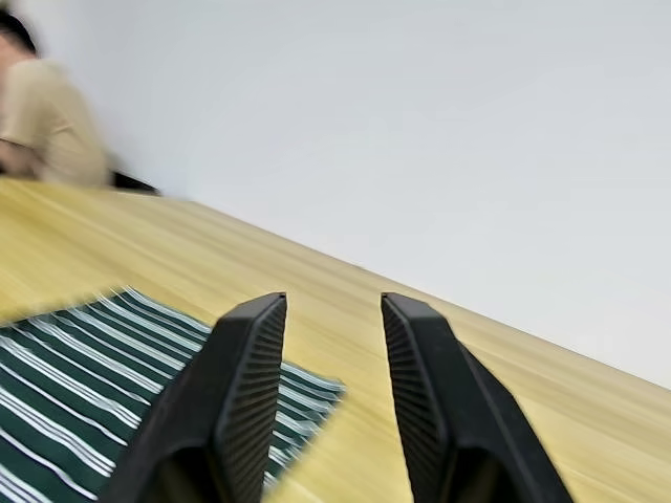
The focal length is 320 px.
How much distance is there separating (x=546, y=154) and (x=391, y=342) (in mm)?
588

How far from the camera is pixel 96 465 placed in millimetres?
201

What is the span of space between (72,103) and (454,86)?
0.962 metres

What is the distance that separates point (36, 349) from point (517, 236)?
0.665 meters

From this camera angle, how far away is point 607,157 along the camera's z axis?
0.489 m

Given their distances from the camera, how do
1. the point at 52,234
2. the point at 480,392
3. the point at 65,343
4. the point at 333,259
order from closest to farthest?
the point at 480,392 → the point at 65,343 → the point at 52,234 → the point at 333,259

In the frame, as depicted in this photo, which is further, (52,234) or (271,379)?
(52,234)

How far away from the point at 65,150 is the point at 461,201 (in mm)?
1018

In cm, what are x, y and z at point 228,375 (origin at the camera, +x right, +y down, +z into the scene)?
(-2.0, 2.0, 6.1)

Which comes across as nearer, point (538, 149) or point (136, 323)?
point (136, 323)

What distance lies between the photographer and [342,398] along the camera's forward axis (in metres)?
0.322

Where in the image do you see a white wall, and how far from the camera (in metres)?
(440, 116), 0.575 metres

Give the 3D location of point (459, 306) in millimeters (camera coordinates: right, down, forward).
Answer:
(253, 74, 641)

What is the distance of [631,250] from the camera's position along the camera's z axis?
0.500 m

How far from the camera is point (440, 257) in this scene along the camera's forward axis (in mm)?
632

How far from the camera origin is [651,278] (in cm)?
49.6

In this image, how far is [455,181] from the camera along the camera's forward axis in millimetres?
589

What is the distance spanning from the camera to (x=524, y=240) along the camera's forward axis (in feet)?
1.842
